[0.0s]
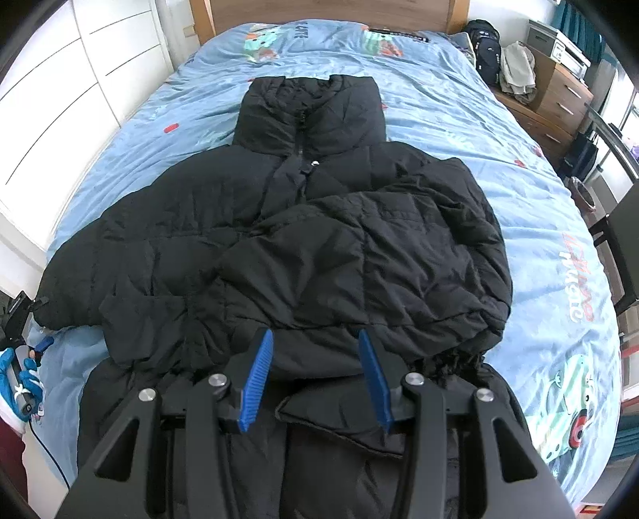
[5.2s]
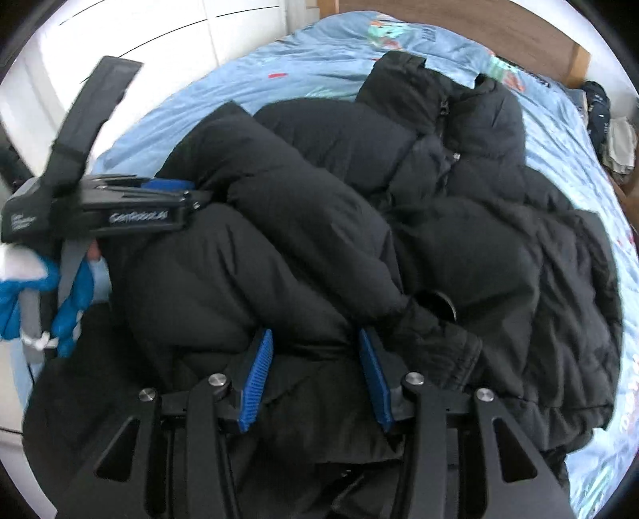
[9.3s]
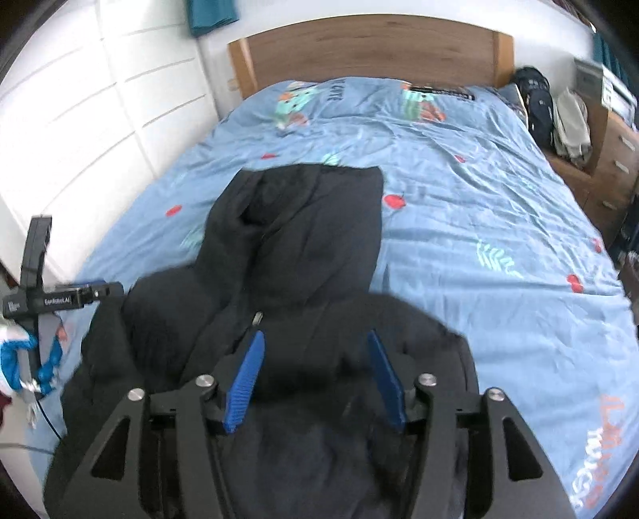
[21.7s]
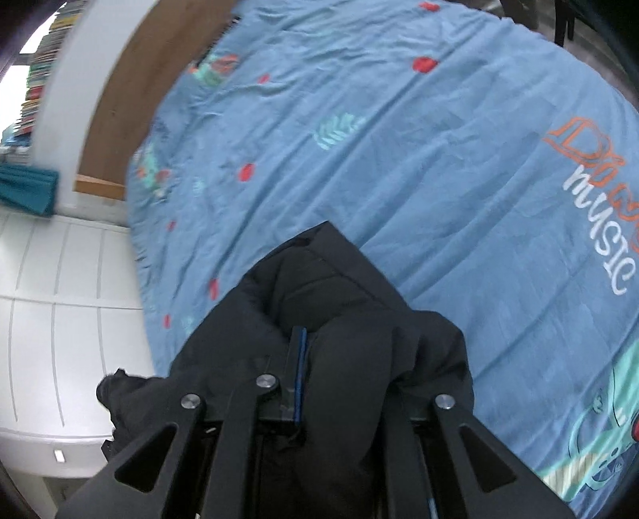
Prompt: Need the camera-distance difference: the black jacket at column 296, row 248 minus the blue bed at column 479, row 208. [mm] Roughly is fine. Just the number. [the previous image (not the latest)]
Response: -116

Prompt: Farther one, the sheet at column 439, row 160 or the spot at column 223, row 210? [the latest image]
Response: spot at column 223, row 210

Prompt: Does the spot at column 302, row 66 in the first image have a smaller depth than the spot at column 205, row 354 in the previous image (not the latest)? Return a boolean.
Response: false

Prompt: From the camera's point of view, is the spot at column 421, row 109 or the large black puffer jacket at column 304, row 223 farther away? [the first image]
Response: spot at column 421, row 109

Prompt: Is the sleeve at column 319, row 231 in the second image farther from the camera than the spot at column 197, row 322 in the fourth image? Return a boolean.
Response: false

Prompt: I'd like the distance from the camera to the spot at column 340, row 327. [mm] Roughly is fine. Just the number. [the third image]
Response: 220

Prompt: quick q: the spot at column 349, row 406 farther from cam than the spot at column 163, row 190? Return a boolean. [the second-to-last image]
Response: false

